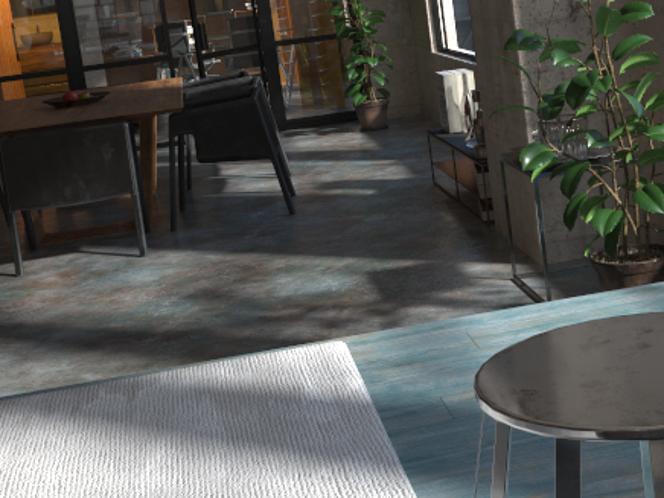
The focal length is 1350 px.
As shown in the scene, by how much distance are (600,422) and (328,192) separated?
736 cm

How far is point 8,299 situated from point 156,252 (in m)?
0.95

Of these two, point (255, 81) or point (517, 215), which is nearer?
point (517, 215)

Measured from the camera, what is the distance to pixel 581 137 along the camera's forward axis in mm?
5324

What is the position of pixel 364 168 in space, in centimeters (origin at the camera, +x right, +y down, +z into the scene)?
(23, -58, 964)

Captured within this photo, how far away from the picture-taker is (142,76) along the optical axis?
1223 centimetres

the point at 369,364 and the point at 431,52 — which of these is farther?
the point at 431,52

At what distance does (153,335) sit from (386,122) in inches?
239

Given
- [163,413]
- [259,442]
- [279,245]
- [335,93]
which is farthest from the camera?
[335,93]

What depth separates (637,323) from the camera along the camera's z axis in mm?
1845

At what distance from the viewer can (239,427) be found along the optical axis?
314 centimetres

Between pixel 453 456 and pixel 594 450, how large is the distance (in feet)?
0.96

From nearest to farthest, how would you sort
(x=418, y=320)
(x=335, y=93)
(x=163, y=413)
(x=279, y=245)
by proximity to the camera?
(x=163, y=413)
(x=418, y=320)
(x=279, y=245)
(x=335, y=93)

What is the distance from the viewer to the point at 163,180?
1036 centimetres

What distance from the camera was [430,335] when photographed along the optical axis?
3.65 meters

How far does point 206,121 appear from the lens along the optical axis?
8.09 m

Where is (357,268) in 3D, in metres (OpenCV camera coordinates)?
(0.12, 0.09, 6.58)

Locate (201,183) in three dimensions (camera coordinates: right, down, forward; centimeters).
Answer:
(-94, -48, 996)

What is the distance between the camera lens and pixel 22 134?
8.24 metres

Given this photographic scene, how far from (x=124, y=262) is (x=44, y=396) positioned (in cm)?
394

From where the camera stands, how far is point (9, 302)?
6.94 m

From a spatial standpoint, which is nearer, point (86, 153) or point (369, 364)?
point (369, 364)

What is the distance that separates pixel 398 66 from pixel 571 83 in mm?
7574
